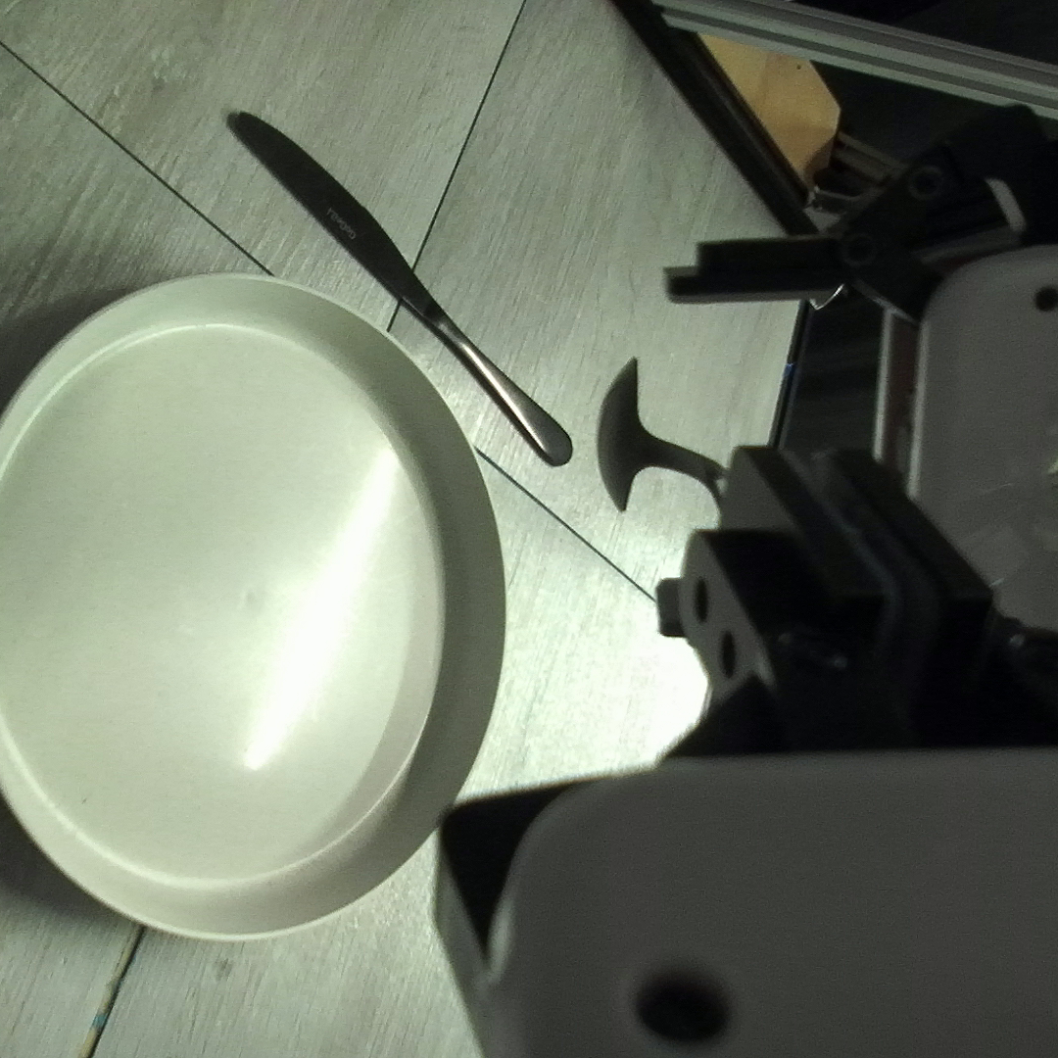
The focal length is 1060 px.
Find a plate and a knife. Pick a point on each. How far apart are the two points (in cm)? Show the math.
Plate: at (210, 587), depth ≈ 42.2 cm
Knife: at (406, 283), depth ≈ 51.2 cm
Offset across the image ≈ 16.3 cm
Depth offset = 51.2 - 42.2 = 9.0 cm
Distance = √(offset across the image² + depth offset²) = √(16.3² + 9.0²) = 18.6 cm
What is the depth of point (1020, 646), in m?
0.116
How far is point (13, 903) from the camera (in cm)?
36.2
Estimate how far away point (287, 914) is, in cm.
41.3
